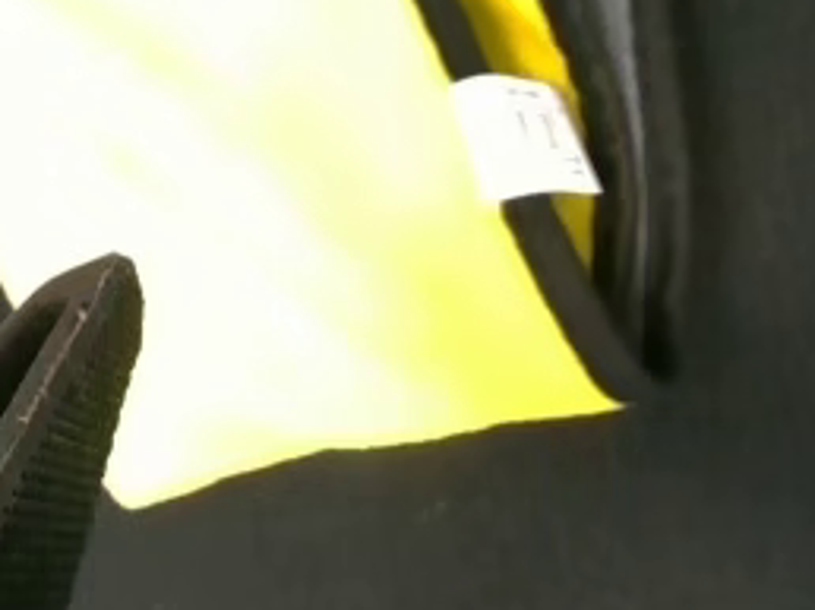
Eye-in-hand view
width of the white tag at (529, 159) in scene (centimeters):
2
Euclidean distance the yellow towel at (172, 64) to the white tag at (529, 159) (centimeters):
7
